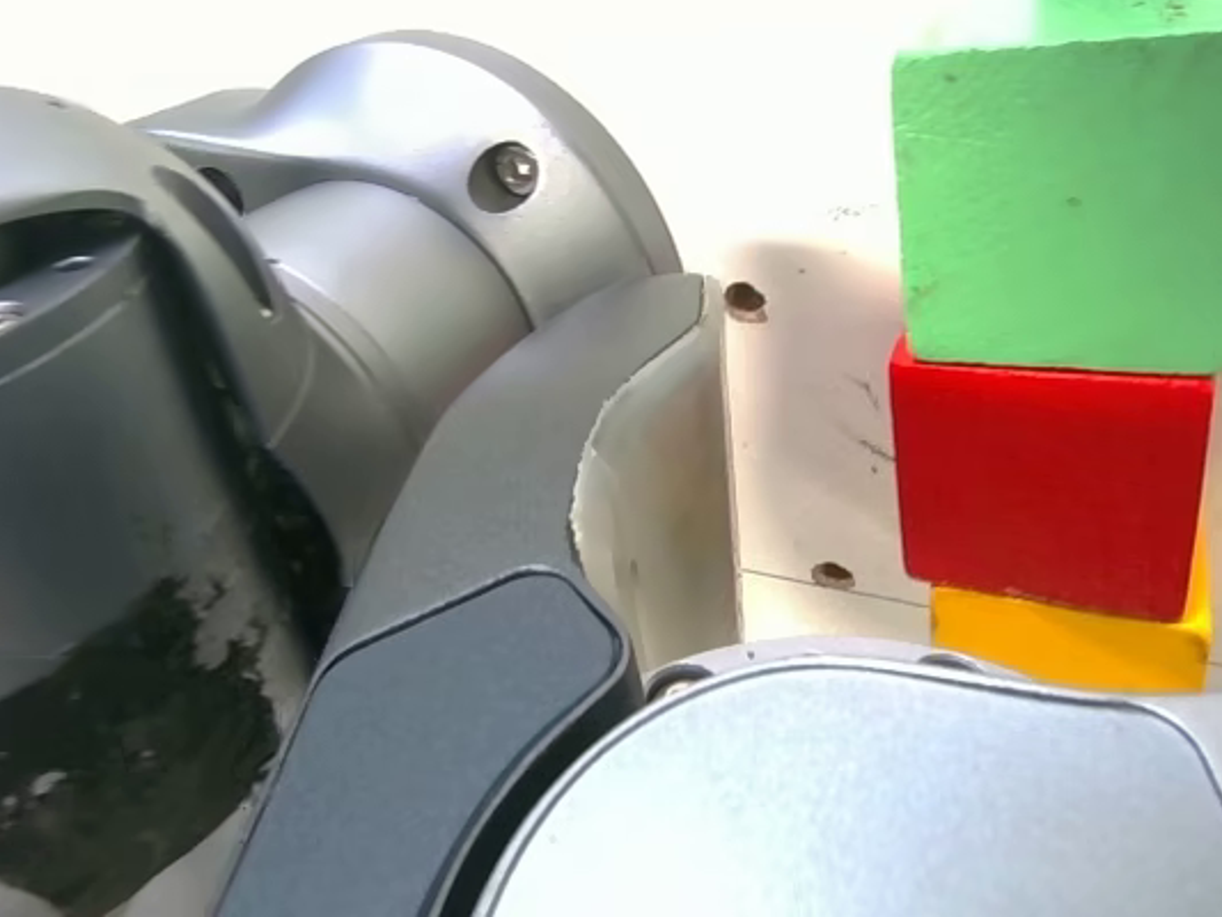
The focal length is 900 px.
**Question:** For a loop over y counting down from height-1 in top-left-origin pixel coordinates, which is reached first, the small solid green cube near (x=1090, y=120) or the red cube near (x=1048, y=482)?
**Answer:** The red cube.

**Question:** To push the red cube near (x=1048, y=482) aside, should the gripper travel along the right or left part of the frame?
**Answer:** Right.

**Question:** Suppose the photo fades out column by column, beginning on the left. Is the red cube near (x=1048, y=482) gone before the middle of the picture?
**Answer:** No.

